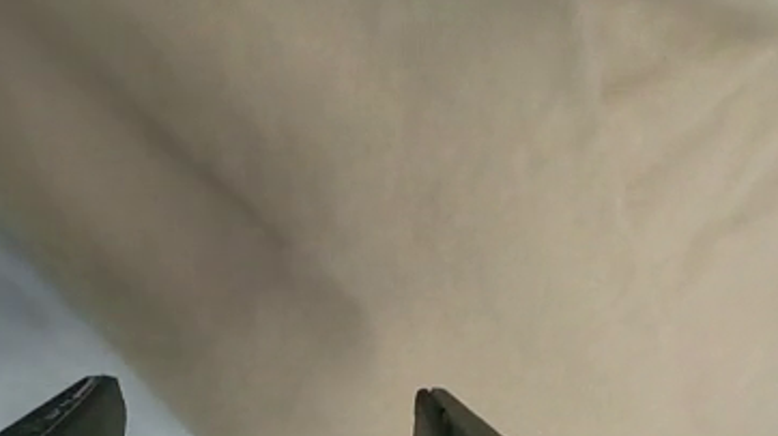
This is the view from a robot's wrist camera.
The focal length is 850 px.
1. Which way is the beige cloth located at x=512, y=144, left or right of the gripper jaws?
right
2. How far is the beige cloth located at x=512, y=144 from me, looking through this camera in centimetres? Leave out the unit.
16.2
